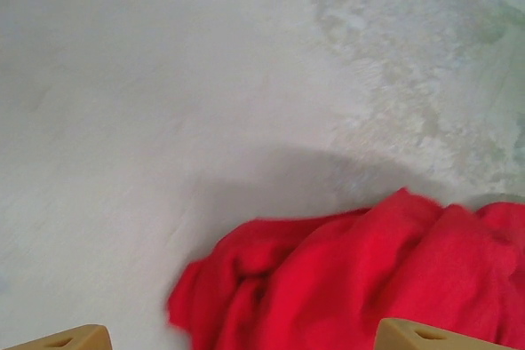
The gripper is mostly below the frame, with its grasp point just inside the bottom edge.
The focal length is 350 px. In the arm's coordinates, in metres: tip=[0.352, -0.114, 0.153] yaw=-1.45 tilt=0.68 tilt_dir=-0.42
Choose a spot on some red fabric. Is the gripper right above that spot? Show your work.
Red fabric: at (281, 310)
Where the gripper would land: (156, 287)
Offset right in the image: about 0.054 m
Offset up in the image: about -0.008 m
Image right, in the arm's axes = (cos(yaw), sin(yaw)) = (cos(-1.45), sin(-1.45)) = (0.121, -0.993)
Image up, in the arm's axes = (-sin(yaw), cos(yaw)) = (0.993, 0.121)
Move = offset right * image right + offset up * image up = 0.054 * (0.121, -0.993) + (-0.008) * (0.993, 0.121) = (-0.001, -0.055) m
Target = tip + move = (0.352, -0.114) + (-0.001, -0.055) = (0.351, -0.169) m
Length of the move = sqrt((-0.001)^2 + (-0.055)^2) = 0.055 m
Lined up (within 0.02 m)? 0.055 >= 0.02, so no
